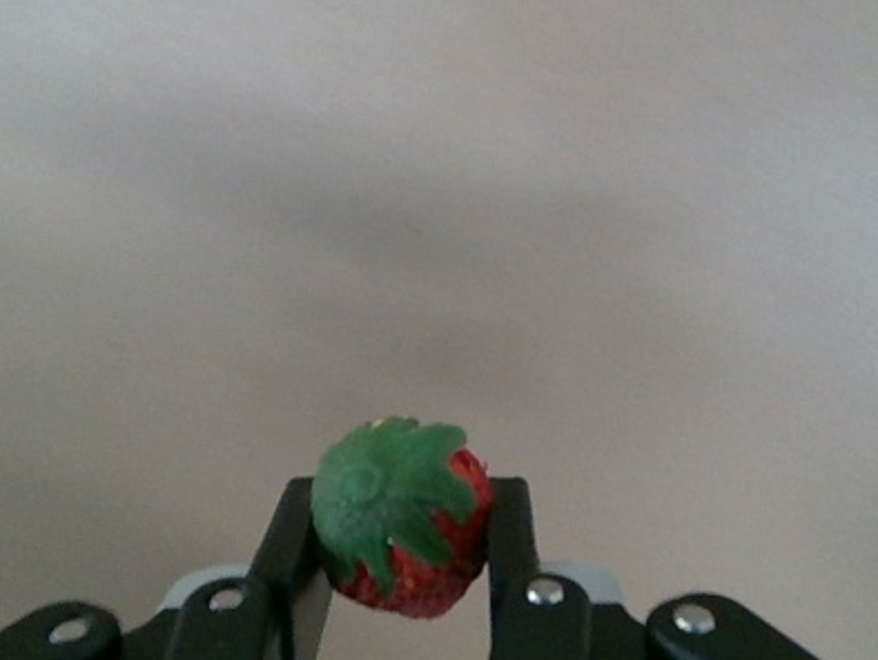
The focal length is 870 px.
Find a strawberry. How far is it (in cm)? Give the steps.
Location: (402, 520)
Edge pixels: (385, 609), (413, 420)
Size in pixels = sqrt((413 - 385)^2 + (609 - 420)^2) = 191 px
Real size ≈ 3.0 cm
Depth = focal length * real size / size in pixels = 870 * 3.0 / 191 = 13.7 cm
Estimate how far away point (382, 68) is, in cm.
36.8
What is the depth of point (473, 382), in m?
0.36
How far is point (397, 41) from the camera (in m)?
0.37
